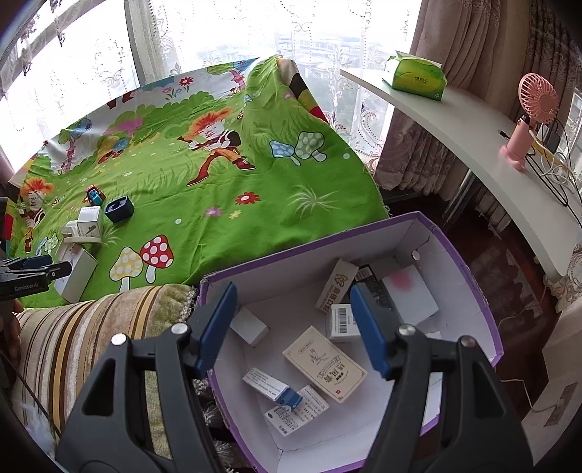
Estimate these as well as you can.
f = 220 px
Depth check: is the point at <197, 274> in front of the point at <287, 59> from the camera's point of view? Yes.
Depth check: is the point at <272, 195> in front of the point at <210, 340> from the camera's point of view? No.
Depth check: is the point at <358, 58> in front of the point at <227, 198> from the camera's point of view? No.
